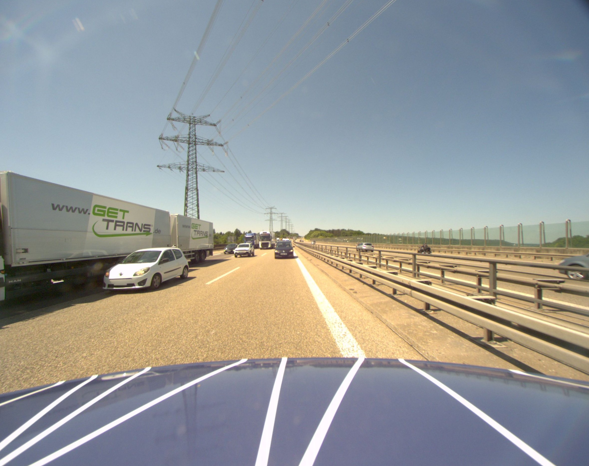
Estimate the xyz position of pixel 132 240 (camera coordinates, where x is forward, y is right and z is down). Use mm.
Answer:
(10262, -7628, 342)

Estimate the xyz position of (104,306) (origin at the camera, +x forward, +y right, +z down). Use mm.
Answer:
(6207, -5491, 2113)

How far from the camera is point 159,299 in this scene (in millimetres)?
6817

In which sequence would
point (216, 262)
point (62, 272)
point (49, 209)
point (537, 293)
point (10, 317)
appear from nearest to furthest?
point (537, 293) < point (10, 317) < point (49, 209) < point (62, 272) < point (216, 262)

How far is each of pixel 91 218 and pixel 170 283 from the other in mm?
3788

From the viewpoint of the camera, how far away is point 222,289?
8.13m

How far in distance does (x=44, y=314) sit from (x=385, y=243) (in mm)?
58927

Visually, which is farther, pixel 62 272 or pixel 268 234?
pixel 268 234

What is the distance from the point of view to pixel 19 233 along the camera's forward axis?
5823 millimetres

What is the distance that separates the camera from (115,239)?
9.29 m

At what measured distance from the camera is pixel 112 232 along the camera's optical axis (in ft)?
29.8

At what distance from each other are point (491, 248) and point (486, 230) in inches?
93.5

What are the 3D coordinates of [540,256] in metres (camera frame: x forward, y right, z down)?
(21.56, 22.18, 2.17)

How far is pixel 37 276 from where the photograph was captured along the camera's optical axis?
640 cm

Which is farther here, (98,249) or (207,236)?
(207,236)

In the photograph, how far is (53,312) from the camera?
18.6 feet

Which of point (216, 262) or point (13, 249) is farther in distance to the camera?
point (216, 262)

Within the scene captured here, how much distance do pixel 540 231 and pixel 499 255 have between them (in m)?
4.82

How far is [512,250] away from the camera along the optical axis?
83.1 ft

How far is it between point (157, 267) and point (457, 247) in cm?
3767

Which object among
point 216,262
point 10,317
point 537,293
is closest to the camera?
point 537,293

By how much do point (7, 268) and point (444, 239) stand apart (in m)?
43.8

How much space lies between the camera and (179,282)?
9.88 m
